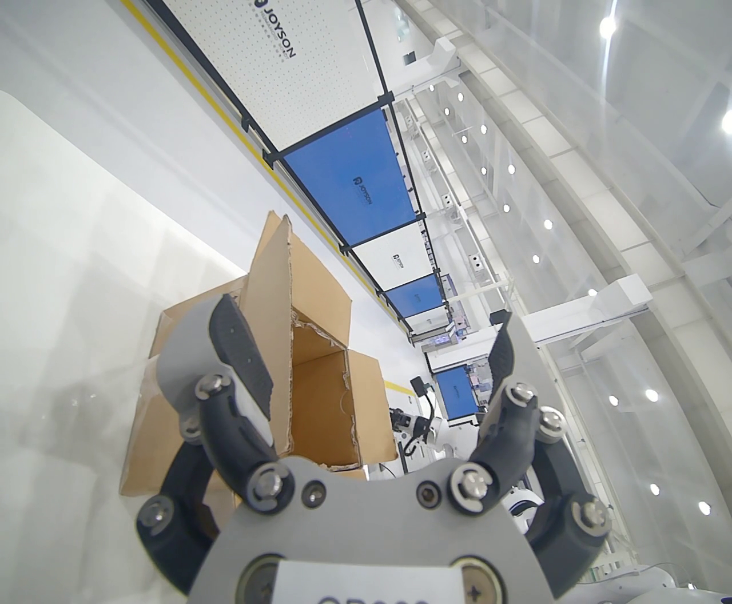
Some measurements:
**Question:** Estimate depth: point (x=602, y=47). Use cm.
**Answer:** 392.9 centimeters

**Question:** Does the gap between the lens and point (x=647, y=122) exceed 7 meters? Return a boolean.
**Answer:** False

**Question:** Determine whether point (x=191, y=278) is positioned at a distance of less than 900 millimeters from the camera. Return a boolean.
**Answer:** True

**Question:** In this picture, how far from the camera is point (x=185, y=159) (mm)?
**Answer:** 1414 millimeters

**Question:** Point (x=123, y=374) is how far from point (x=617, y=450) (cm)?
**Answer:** 818.2 centimeters

